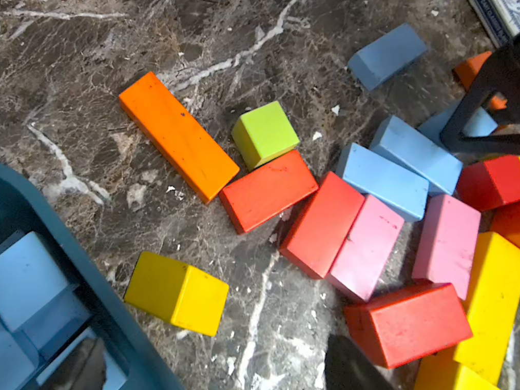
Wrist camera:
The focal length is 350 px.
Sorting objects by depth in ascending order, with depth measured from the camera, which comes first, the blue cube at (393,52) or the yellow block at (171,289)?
The yellow block
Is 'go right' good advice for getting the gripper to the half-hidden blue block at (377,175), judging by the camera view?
Yes
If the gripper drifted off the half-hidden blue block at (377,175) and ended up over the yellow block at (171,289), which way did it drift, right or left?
Left
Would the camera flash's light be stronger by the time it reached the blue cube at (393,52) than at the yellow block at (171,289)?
No
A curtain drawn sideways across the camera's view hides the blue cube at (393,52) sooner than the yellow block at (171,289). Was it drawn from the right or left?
Right
